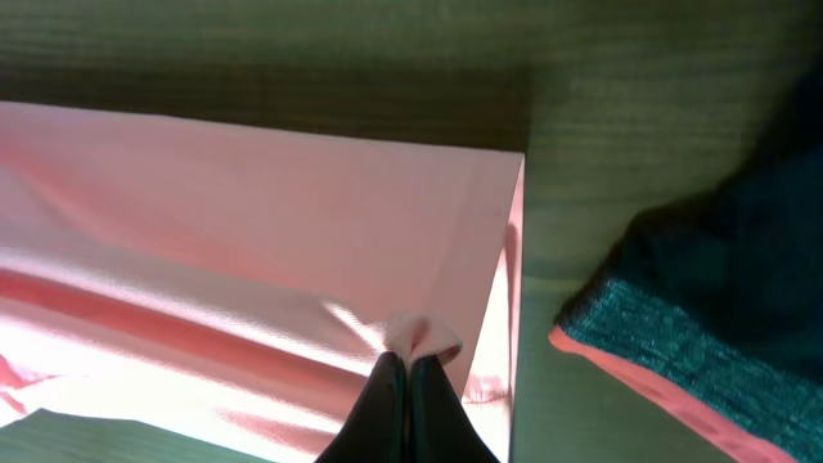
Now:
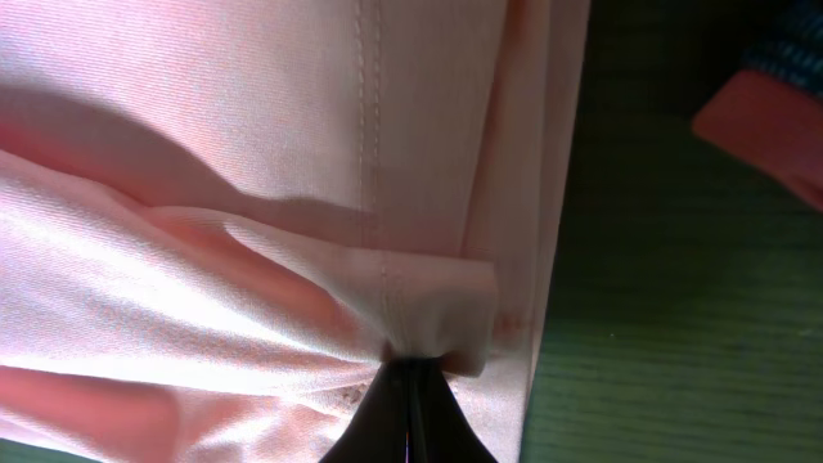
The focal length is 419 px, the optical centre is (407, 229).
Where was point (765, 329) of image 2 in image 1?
[593, 401]
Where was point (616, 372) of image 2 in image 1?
[544, 418]
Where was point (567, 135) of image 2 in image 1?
[516, 333]
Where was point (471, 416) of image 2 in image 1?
[486, 439]
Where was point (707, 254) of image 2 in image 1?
[566, 372]
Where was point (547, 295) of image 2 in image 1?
[514, 385]
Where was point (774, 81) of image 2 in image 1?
[563, 328]
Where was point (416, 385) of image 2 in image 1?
on the gripper
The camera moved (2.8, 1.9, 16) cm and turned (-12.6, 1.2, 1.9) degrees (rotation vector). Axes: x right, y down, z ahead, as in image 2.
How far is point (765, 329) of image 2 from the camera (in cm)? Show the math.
In image 1: (593, 401)
Lens distortion: small
Without the rotation = (593, 401) rotated by (12.6, -1.2, -1.9) degrees = (576, 294)
Parallax in x = 576 − 765 = -189 px
Pixels from centre = 576 − 407 = 169 px
Depth = (focal length × move right − pixels from centre × move ahead) / parallax = (419 × 2.8 − 169 × 16) / (-189) = (1173.2 − 2704) / (-189) = -1530.8 / (-189) = 8.1 cm
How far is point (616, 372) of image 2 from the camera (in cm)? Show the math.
In image 1: (544, 418)
Lens distortion: small
Without the rotation = (544, 418) rotated by (12.6, -1.2, -1.9) degrees = (530, 311)
Parallax in x = 530 − 616 = -86 px
Pixels from centre = 530 − 407 = 123 px
Depth = (focal length × move right − pixels from centre × move ahead) / parallax = (419 × 2.8 − 123 × 16) / (-86) = (1173.2 − 1968) / (-86) = -794.8 / (-86) = 9.2 cm
